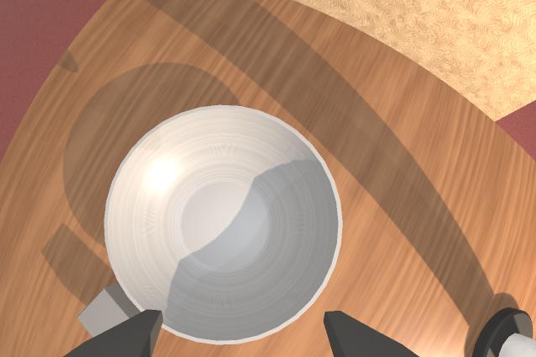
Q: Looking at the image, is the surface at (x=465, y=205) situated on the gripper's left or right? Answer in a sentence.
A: The side of the gripper that the surface at (x=465, y=205) is on is the right.
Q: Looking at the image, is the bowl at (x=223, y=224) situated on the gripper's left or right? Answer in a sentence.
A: The side of the gripper that the bowl is on is the left.
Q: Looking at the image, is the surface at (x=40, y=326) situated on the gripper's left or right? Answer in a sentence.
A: The side of the gripper that the surface at (x=40, y=326) is on is the left.
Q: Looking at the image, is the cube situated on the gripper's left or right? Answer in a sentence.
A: The side of the gripper that the cube is on is the left.
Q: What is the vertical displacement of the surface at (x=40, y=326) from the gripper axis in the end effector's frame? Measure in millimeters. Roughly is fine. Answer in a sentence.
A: In the wrist camera image, the vertical offset of the surface at (x=40, y=326) from the gripper's pointing line is 118 mm down.
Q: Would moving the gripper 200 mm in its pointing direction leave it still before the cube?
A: No.
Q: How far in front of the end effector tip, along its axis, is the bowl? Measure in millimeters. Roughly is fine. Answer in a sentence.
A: The approach depth from the fingertips to the bowl is about 128 mm.
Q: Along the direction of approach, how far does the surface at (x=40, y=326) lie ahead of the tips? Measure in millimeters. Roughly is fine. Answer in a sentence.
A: The remaining forward travel before the fingers are even with the surface at (x=40, y=326) is 97 mm.
